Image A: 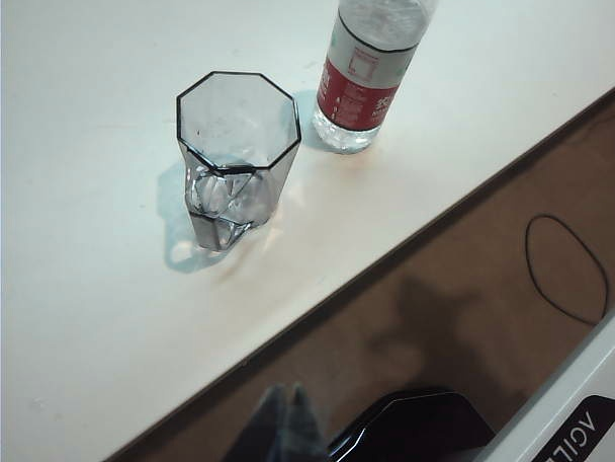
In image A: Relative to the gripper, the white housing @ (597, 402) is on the right.
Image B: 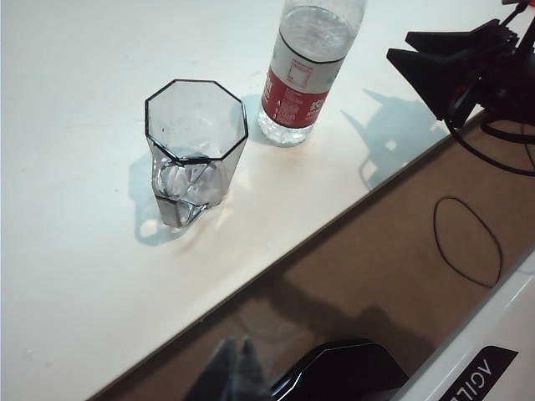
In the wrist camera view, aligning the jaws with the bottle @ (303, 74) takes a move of 3 centimetres right and 2 centimetres up.
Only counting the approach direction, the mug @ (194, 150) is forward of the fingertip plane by 31 centimetres.
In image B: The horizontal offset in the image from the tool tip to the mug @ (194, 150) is 8 centimetres left.
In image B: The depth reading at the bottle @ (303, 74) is 33 centimetres.
